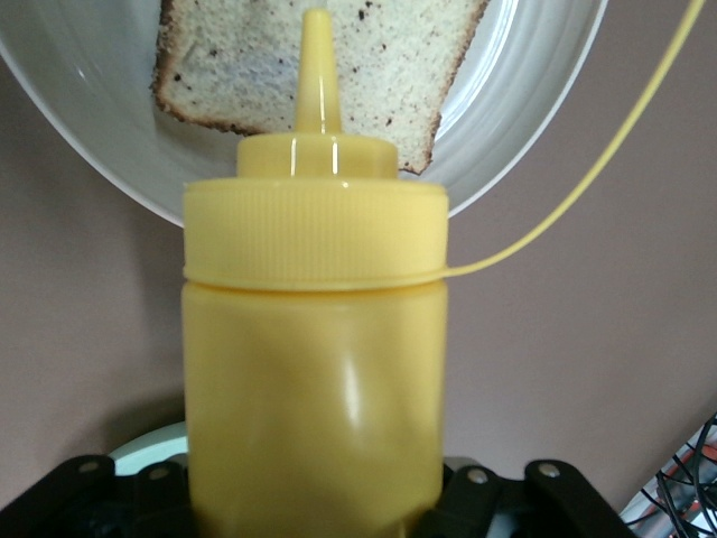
What's the spatial distance between the beige plate at (525, 108) and the yellow squeeze bottle at (313, 370)?

Around 6.2 in.

camera to the yellow squeeze bottle at (313, 370) longer than camera to the beige plate at (525, 108)?

No.

how far away is the bread slice at (370, 67) from the spot at pixel (166, 59)

Around 2.7 in.

What is the distance between the camera and the bread slice at (370, 67)?

Around 6.2 in.

What depth does the camera see the spot at pixel (156, 182) at?

Around 6.2 in.

Of the spot at pixel (89, 433) and the spot at pixel (338, 331), which has the smaller depth?

The spot at pixel (338, 331).

Estimate the distance between the camera and the spot at pixel (166, 59).

Around 5.6 in.

depth check: the spot at pixel (154, 350) vs the spot at pixel (360, 306), which is farther

The spot at pixel (154, 350).

